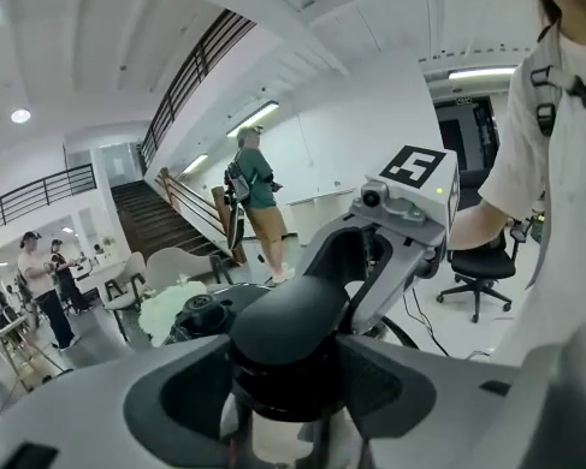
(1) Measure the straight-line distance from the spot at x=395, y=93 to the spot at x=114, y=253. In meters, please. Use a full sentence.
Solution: The distance of the spot at x=395, y=93 from the spot at x=114, y=253 is about 4.14 m.
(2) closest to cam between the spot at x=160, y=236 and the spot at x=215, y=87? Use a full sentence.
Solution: In the comparison between the spot at x=160, y=236 and the spot at x=215, y=87, the closer to the camera is the spot at x=215, y=87.
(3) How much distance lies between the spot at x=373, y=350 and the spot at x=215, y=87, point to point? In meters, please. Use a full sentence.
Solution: Taking depth into account, the spot at x=373, y=350 and the spot at x=215, y=87 are 3.01 m apart.
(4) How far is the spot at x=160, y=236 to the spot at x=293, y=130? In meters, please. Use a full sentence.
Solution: The distance of the spot at x=160, y=236 from the spot at x=293, y=130 is about 3.11 m.
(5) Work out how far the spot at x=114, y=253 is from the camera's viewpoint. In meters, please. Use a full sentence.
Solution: From the look of it, the spot at x=114, y=253 is 1.62 m from the camera.
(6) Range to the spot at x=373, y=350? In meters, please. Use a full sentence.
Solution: The camera is separated from the spot at x=373, y=350 by 0.06 m.
